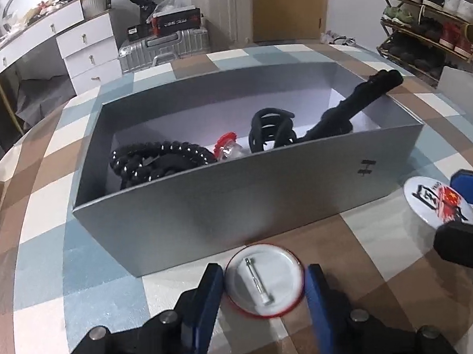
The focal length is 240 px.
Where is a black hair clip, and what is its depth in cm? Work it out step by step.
Pixel: (273, 131)
Opposite edges: (249, 133), (293, 122)
Apparent size = sqrt((293 - 249)^2 + (133 - 122)^2) = 45 px
Physical size: about 2.6 cm
Distance from the camera = focal length * physical size / apparent size = 240 * 2.6 / 45 = 13.9 cm
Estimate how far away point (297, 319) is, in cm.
11.3
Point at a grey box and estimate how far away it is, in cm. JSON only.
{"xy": [200, 214], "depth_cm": 10.2}
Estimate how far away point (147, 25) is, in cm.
89.9
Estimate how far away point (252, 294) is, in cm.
11.8
